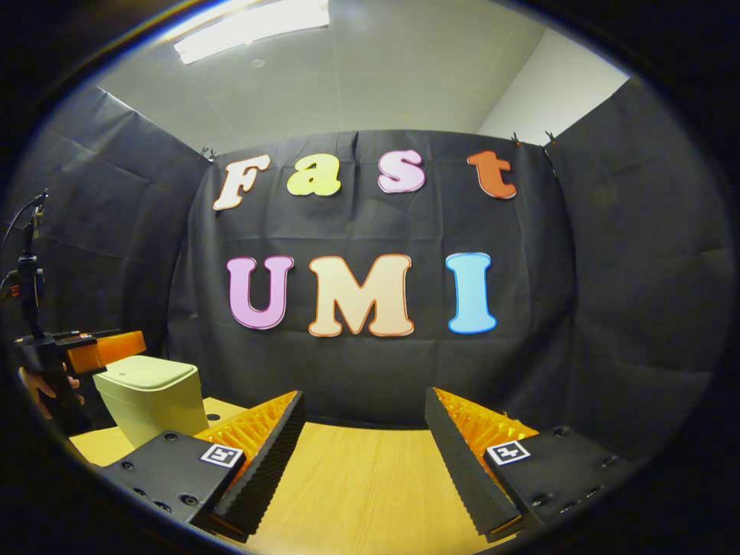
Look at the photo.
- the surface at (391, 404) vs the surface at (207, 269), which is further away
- the surface at (207, 269)
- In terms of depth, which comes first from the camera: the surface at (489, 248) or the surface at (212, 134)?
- the surface at (489, 248)
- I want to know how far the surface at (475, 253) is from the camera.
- 80.0 centimeters
